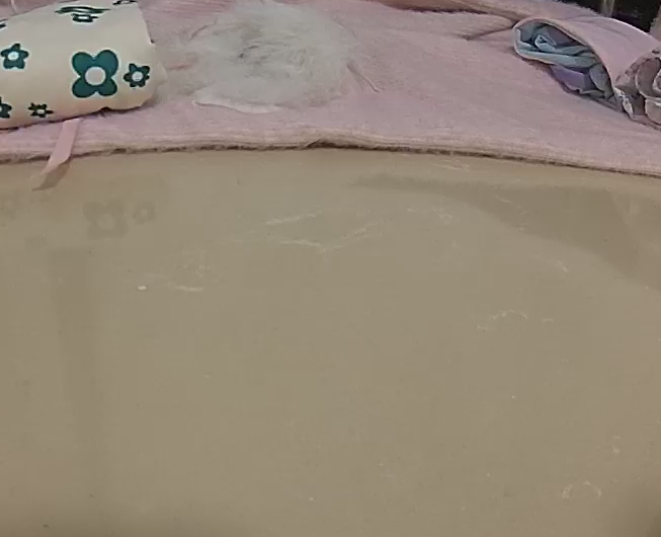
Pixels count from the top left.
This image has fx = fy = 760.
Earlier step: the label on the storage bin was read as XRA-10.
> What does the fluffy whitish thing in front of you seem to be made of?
Fur or faux fur
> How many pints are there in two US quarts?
Four pints
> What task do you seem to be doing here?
I can't tell for sure, but it may involve handling or tidying the soft fabric items.
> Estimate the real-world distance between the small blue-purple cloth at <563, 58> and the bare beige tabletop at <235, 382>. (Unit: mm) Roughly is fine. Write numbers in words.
four hundred thirty-three millimetres
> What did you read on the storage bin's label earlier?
The storage bin's label read XRA-10.
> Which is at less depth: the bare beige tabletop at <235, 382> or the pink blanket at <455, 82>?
the bare beige tabletop
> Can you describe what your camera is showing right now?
I see a smooth beige surface with faint marks on it, and behind it a pink cloth holding a cream item with green flowers, a fluffy whitish thing and some bundled fabric.
